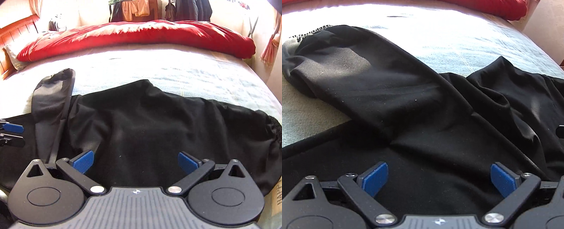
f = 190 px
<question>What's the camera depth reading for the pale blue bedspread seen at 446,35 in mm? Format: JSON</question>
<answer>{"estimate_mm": 400}</answer>
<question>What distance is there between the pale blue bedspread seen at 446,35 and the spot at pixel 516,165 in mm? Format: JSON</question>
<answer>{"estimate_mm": 327}</answer>
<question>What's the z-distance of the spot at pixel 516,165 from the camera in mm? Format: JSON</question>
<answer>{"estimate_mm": 185}</answer>
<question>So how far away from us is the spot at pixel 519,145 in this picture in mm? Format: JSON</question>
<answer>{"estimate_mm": 212}</answer>
